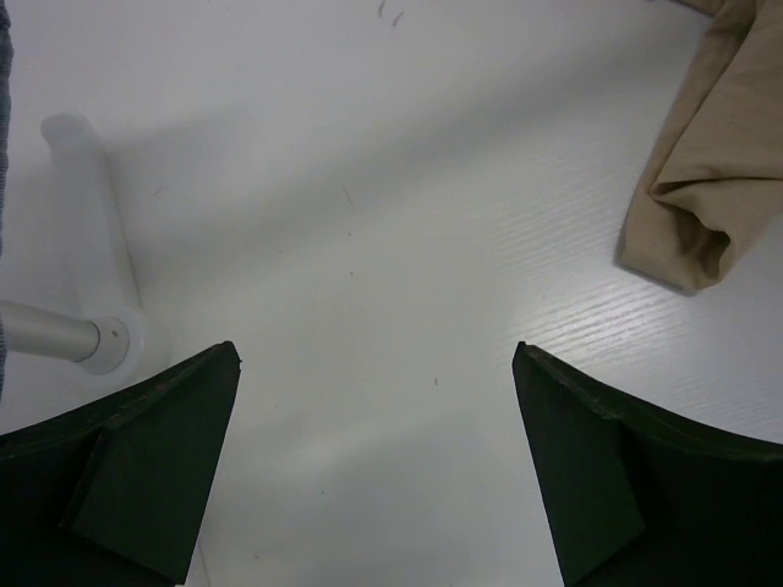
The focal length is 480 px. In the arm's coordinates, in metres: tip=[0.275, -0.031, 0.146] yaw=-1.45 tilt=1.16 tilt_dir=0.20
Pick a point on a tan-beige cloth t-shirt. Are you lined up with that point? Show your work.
Tan-beige cloth t-shirt: pixel (707, 195)
Where the gripper would land if it went straight down: (427, 391)
Offset right in the picture ≈ 0.162 m
Offset up in the picture ≈ 0.101 m
Picture right, in the arm's axes = (cos(yaw), sin(yaw)) = (cos(-1.45), sin(-1.45)) = (0.121, -0.993)
Picture up, in the arm's axes = (-sin(yaw), cos(yaw)) = (0.993, 0.121)
Move = offset right × picture right + offset up × picture up = 0.162 × (0.121, -0.993) + 0.101 × (0.993, 0.121) = (0.120, -0.149) m
Goal = tip + move = (0.275, -0.031) + (0.120, -0.149) = (0.395, -0.180) m
Length of the move = √(0.120² + (-0.149)²) = 0.191 m
Lined up (within 0.02 m)? 0.191 ≥ 0.02, so no
